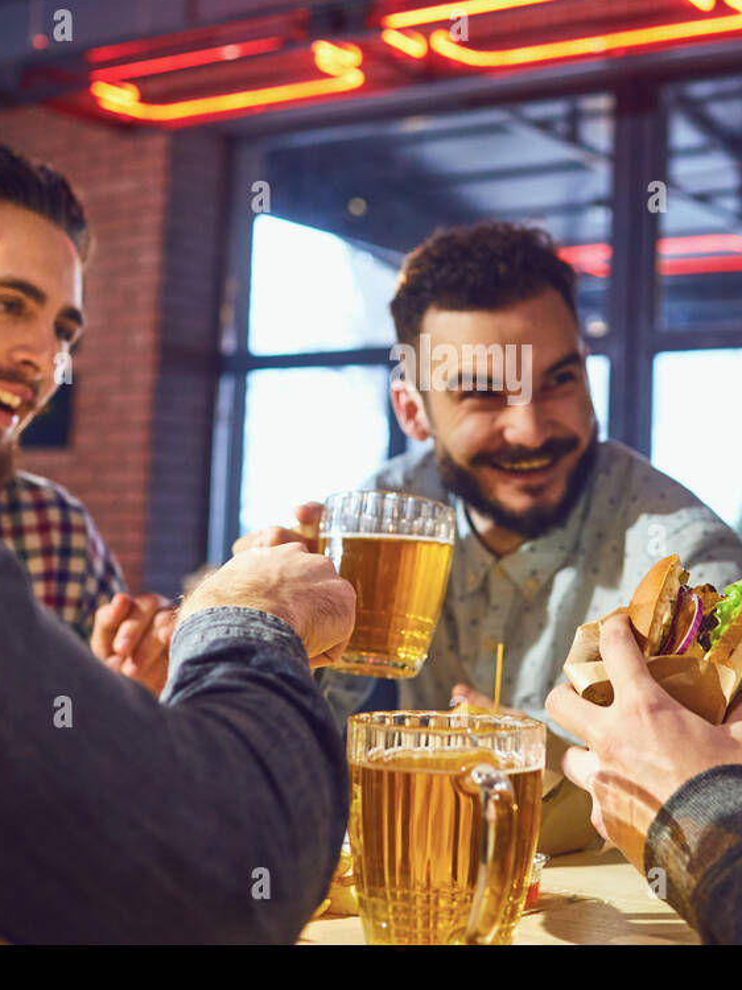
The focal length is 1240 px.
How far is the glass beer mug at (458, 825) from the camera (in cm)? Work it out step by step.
Opposite edges: (445, 711), (445, 944)
True size ≈ 18.0 cm
Size in the image = 944 − 711 = 233 px
Distance = focal length × true size / size in the image = 1240 × 18.0 / 233 = 95.8 cm
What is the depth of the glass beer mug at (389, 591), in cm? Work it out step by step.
Opposite edges: (387, 491), (387, 679)
True size ≈ 19.8 cm
Size in the image = 679 − 491 = 188 px
Distance = focal length × true size / size in the image = 1240 × 19.8 / 188 = 130.6 cm
